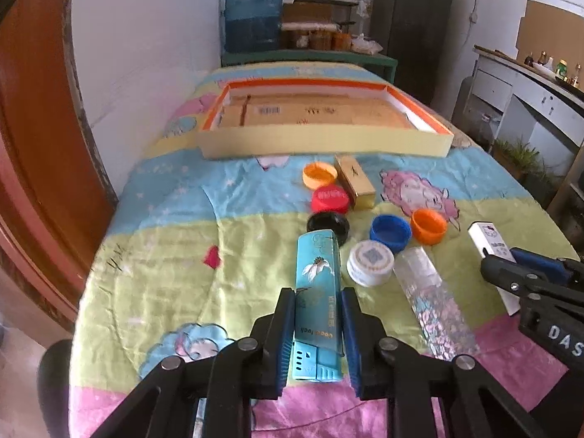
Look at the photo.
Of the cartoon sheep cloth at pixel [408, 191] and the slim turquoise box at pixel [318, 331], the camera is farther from the cartoon sheep cloth.
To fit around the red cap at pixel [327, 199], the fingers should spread three centimetres.
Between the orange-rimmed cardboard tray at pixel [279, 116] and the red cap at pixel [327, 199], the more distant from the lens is the orange-rimmed cardboard tray.
